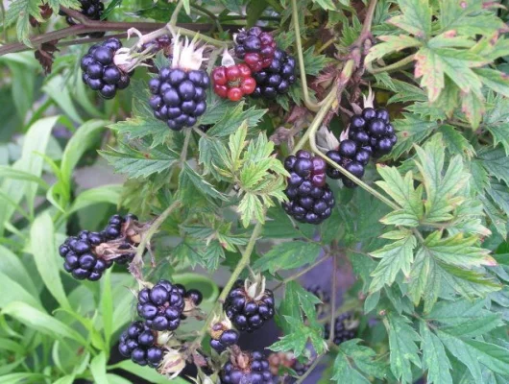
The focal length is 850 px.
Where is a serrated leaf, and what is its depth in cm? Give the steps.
Position in the image: (288, 256)
Endpoints: (253, 266), (321, 247)
Apparent size = √((321 - 253)² + (266 - 247)²) = 71 px
Real size ≈ 3.0 cm
Distance from the camera = focal length × real size / apparent size = 850 × 3.0 / 71 = 35.9 cm
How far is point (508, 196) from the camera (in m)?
0.341
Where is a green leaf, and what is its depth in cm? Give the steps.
Position in the image: (47, 256)
Endpoints: (37, 216), (63, 307)
Apparent size = √((63 - 37)² + (307 - 216)²) = 95 px
Real size ≈ 5.1 cm
Distance from the camera = focal length × real size / apparent size = 850 × 5.1 / 95 = 45.6 cm
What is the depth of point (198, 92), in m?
0.289
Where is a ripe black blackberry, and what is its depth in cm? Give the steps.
Position in the image: (181, 88)
Endpoints: (172, 130), (187, 40)
Apparent size = √((187 - 172)² + (130 - 40)²) = 91 px
Real size ≈ 3.1 cm
Distance from the camera = focal length × real size / apparent size = 850 × 3.1 / 91 = 29.0 cm
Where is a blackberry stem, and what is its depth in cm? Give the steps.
Position in the image: (228, 286)
Endpoints: (189, 354), (262, 224)
Apparent size = √((262 - 189)² + (354 - 224)²) = 149 px
Real size ≈ 5.9 cm
Distance from the camera = focal length × real size / apparent size = 850 × 5.9 / 149 = 33.7 cm
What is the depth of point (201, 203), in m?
0.334
